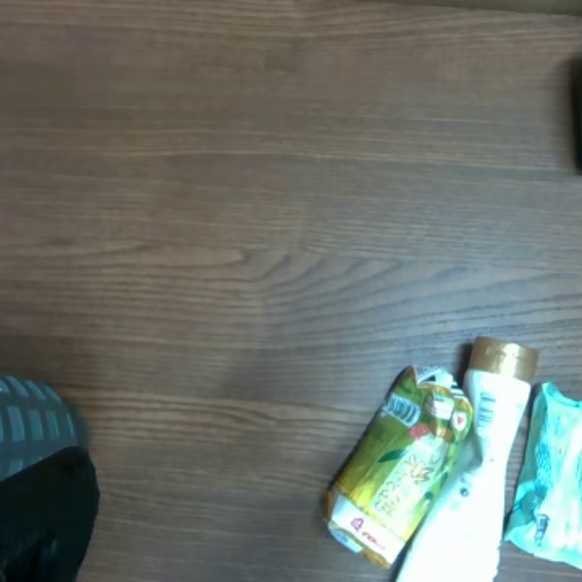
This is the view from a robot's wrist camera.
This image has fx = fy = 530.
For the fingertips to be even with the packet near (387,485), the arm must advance 19.4 centimetres.
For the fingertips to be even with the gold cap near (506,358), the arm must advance 24.6 centimetres.
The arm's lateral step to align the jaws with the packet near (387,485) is 1.7 centimetres to the right.
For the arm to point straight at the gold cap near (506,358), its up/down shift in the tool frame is 13.5 centimetres down.
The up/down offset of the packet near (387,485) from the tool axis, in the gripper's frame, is 20.5 centimetres down.
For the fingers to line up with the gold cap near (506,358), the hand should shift 10.3 centimetres to the right.
